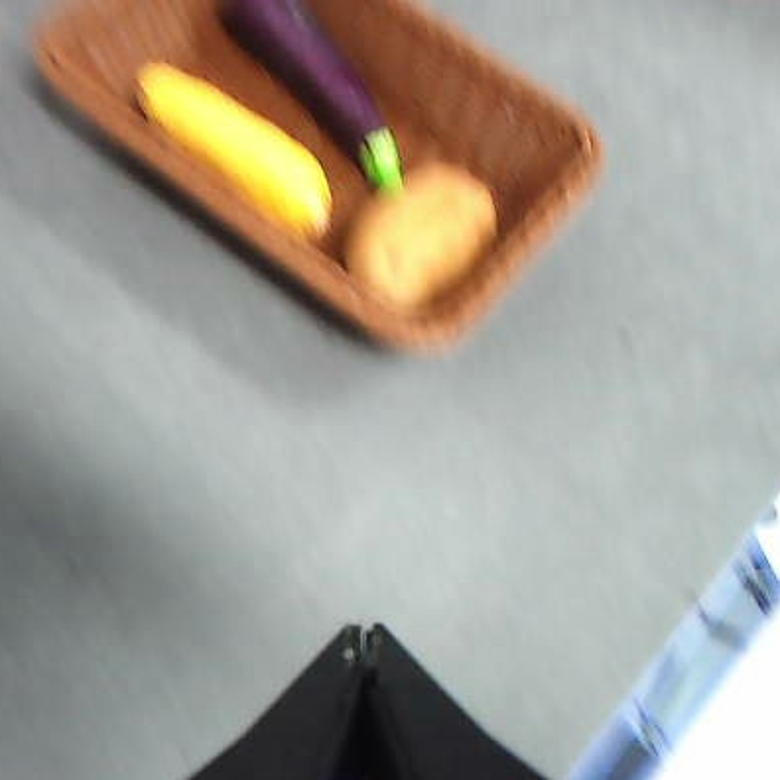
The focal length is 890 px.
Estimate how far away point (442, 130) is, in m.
0.57
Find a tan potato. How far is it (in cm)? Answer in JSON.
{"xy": [416, 241], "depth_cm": 49.9}
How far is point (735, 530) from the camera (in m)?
0.49
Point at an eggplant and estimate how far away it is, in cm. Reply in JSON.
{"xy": [276, 30], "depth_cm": 54.3}
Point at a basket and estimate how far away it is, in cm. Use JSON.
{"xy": [455, 107], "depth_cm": 54.6}
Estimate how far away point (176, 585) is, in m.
0.46
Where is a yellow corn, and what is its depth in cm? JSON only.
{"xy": [255, 152], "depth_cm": 49.9}
